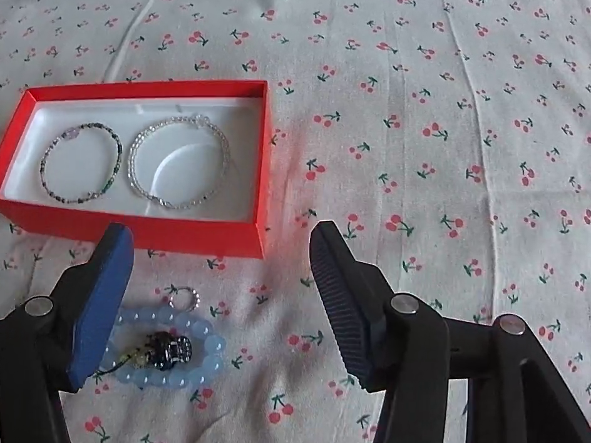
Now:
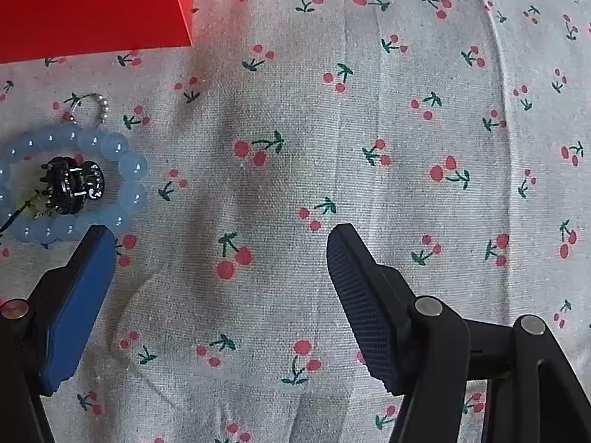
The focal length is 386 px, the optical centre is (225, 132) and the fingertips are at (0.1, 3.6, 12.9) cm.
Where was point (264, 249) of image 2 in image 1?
[302, 405]
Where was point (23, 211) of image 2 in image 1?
[126, 363]
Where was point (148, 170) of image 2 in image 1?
[226, 347]
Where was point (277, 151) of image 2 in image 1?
[318, 343]
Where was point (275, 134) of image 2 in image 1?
[318, 332]
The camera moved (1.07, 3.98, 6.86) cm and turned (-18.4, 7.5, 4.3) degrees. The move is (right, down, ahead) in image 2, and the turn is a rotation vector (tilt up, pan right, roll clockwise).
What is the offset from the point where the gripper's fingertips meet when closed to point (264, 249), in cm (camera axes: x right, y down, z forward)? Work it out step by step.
Same point in image 1: (302, 405)
Lens distortion: too large to triangulate
Depth: about 13.6 cm
Right of the camera: about 1.4 cm
Down from the camera: about 4.3 cm
From the fingertips = (right, down, depth) - fingertips = (1.4, 4.3, 13.6) - (0.1, 3.6, 12.9) = (1.3, 0.7, 0.7) cm
Between the fingers? yes
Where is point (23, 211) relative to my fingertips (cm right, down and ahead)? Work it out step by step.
Same point in image 1: (126, 363)
Lens distortion: too large to triangulate
Depth: about 15.1 cm
Right of the camera: about -8.9 cm
Down from the camera: about 3.5 cm
From the fingertips = (right, down, depth) - fingertips = (-8.9, 3.5, 15.1) - (0.1, 3.6, 12.9) = (-9.0, -0.1, 2.2) cm
Between the fingers? no
